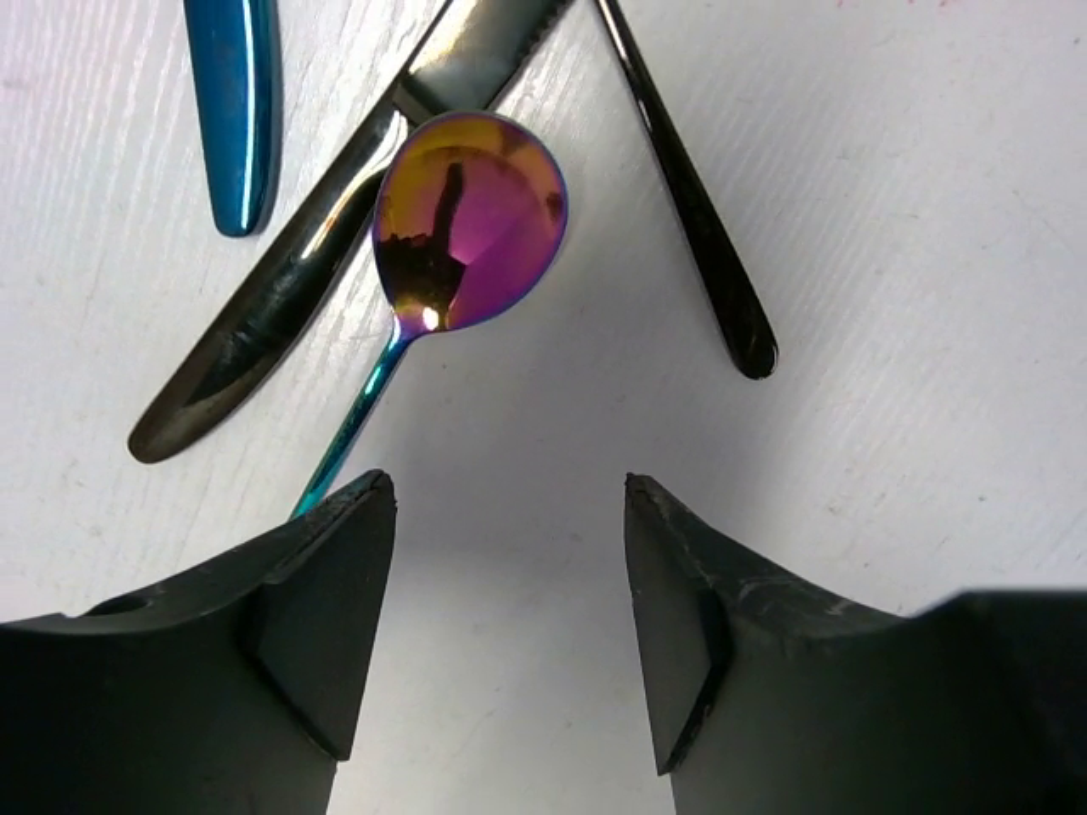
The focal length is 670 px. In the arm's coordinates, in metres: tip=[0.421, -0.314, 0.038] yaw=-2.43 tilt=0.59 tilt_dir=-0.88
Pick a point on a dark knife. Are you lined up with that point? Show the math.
Dark knife: at (478, 43)
Going straight down, the gripper lands at: (509, 450)
Error right in the picture ≈ -0.006 m
Error up in the picture ≈ 0.094 m
Picture right, in the arm's axes = (cos(yaw), sin(yaw)) = (cos(-2.43), sin(-2.43)) = (-0.757, -0.653)
Picture up, in the arm's axes = (-sin(yaw), cos(yaw)) = (0.653, -0.757)
Move = error right × picture right + error up × picture up = -0.006 × (-0.757, -0.653) + 0.094 × (0.653, -0.757) = (0.066, -0.067) m
New position = tip + move = (0.421, -0.314) + (0.066, -0.067) = (0.487, -0.381) m
Length of the move = √(0.066² + (-0.067)²) = 0.094 m
Lined up (within 0.02 m)? 0.094 ≥ 0.02, so no
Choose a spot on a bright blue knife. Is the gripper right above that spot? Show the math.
Bright blue knife: at (231, 33)
Going straight down, the gripper lands at: (509, 450)
Error right in the picture ≈ -0.057 m
Error up in the picture ≈ 0.096 m
Picture right, in the arm's axes = (cos(yaw), sin(yaw)) = (cos(-2.43), sin(-2.43)) = (-0.757, -0.653)
Picture up, in the arm's axes = (-sin(yaw), cos(yaw)) = (0.653, -0.757)
Move = error right × picture right + error up × picture up = -0.057 × (-0.757, -0.653) + 0.096 × (0.653, -0.757) = (0.106, -0.035) m
New position = tip + move = (0.421, -0.314) + (0.106, -0.035) = (0.527, -0.349) m
Length of the move = √(0.106² + (-0.035)²) = 0.112 m
Lined up (within 0.02 m)? 0.112 ≥ 0.02, so no
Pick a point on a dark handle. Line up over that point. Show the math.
Dark handle: at (741, 318)
Going straight down, the gripper lands at: (509, 450)
Error right in the picture ≈ 0.056 m
Error up in the picture ≈ 0.035 m
Picture right, in the arm's axes = (cos(yaw), sin(yaw)) = (cos(-2.43), sin(-2.43)) = (-0.757, -0.653)
Picture up, in the arm's axes = (-sin(yaw), cos(yaw)) = (0.653, -0.757)
Move = error right × picture right + error up × picture up = 0.056 × (-0.757, -0.653) + 0.035 × (0.653, -0.757) = (-0.020, -0.063) m
New position = tip + move = (0.421, -0.314) + (-0.020, -0.063) = (0.401, -0.377) m
Length of the move = √((-0.020)² + (-0.063)²) = 0.066 m
Lined up to begin with (within 0.02 m)? 0.066 ≥ 0.02, so no
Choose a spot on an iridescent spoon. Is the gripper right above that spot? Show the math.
Iridescent spoon: at (469, 224)
Going straight down, the gripper lands at: (509, 450)
Error right in the picture ≈ -0.006 m
Error up in the picture ≈ 0.057 m
Picture right, in the arm's axes = (cos(yaw), sin(yaw)) = (cos(-2.43), sin(-2.43)) = (-0.757, -0.653)
Picture up, in the arm's axes = (-sin(yaw), cos(yaw)) = (0.653, -0.757)
Move = error right × picture right + error up × picture up = -0.006 × (-0.757, -0.653) + 0.057 × (0.653, -0.757) = (0.042, -0.039) m
New position = tip + move = (0.421, -0.314) + (0.042, -0.039) = (0.463, -0.353) m
Length of the move = √(0.042² + (-0.039)²) = 0.057 m
Lined up (within 0.02 m)? 0.057 ≥ 0.02, so no
